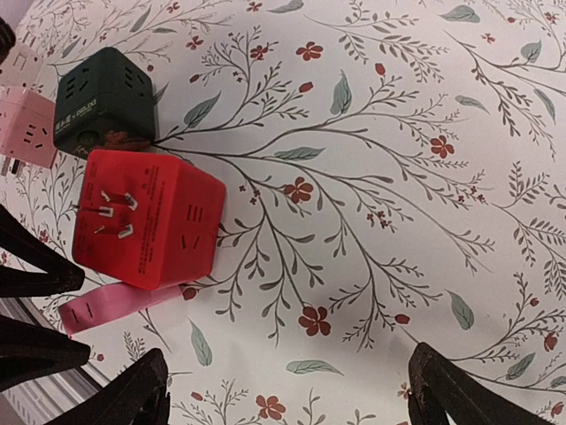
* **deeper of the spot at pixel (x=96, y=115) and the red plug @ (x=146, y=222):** The spot at pixel (x=96, y=115)
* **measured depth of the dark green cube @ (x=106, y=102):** 14.5 cm
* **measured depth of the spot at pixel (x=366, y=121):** 16.8 cm
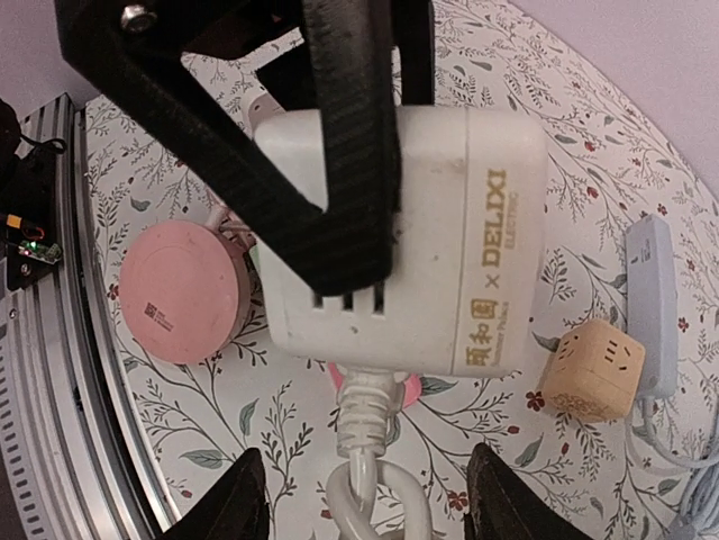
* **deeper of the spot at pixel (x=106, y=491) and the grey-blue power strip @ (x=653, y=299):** The grey-blue power strip @ (x=653, y=299)
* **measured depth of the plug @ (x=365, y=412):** 9.3 cm
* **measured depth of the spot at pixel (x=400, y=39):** 10.5 cm
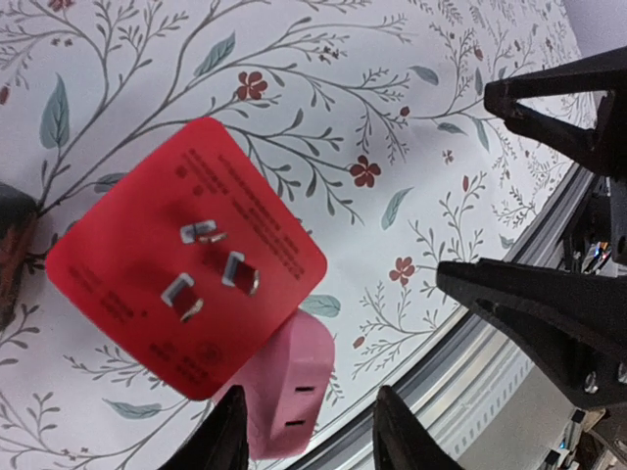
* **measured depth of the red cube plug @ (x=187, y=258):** 8.0 cm
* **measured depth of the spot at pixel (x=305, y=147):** 15.7 cm
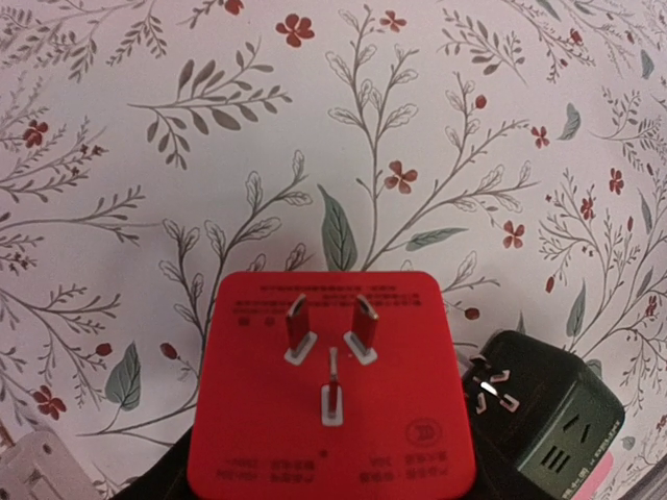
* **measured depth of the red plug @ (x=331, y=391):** 7.0 cm
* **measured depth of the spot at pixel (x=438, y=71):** 14.5 cm
